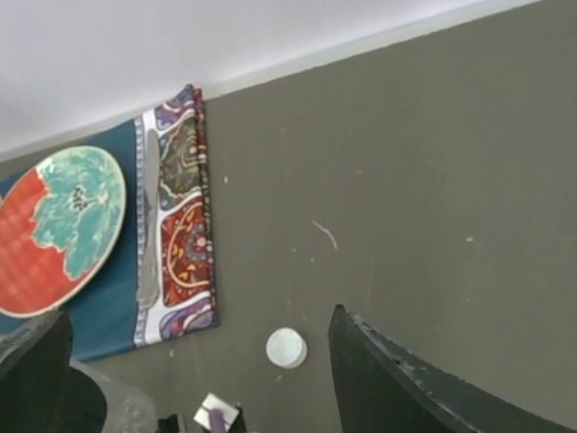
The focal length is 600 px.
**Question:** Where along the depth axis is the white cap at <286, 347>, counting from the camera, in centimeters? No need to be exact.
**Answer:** 49 centimeters

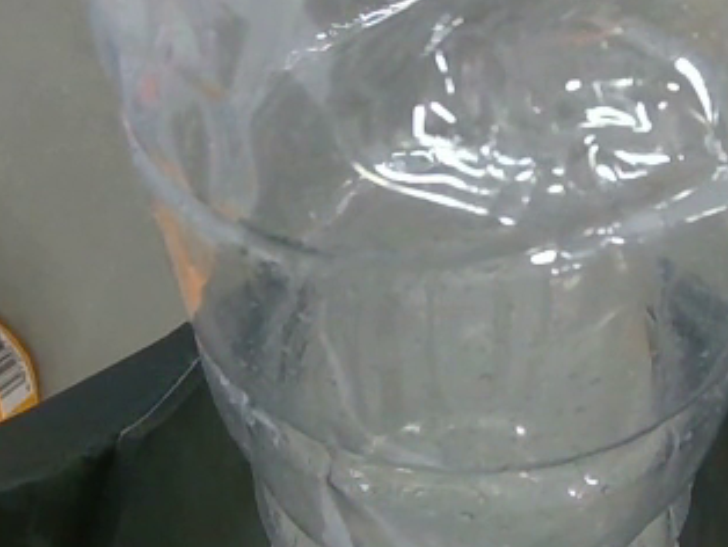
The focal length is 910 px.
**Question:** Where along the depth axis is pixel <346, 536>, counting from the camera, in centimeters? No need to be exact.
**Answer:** 11 centimeters

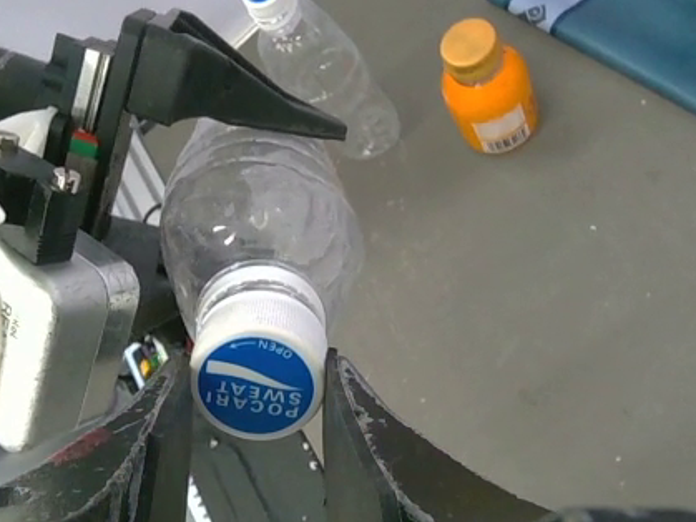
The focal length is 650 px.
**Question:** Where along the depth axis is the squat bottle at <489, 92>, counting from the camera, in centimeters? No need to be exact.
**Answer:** 49 centimeters

